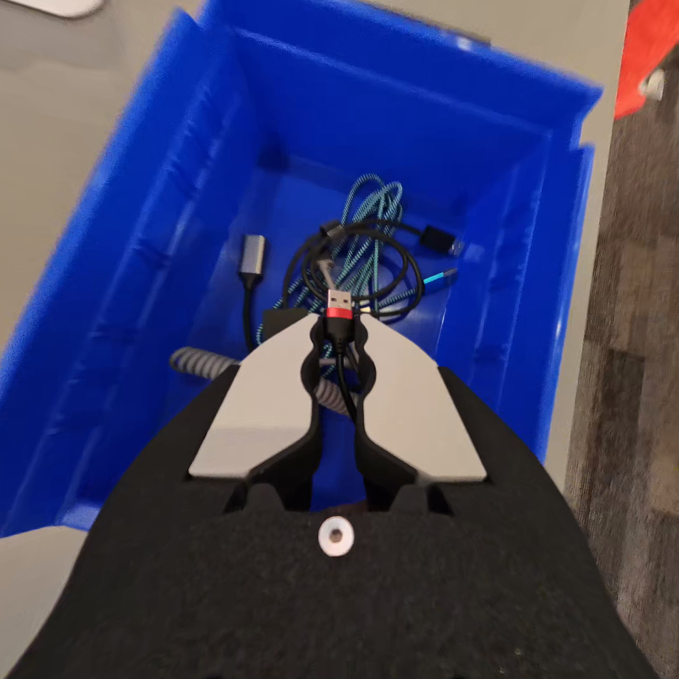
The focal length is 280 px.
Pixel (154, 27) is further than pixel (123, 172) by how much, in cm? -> 12.0
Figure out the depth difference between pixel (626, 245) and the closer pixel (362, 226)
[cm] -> 86.5
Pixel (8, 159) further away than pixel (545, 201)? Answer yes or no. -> Yes
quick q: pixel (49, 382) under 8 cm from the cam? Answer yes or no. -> No
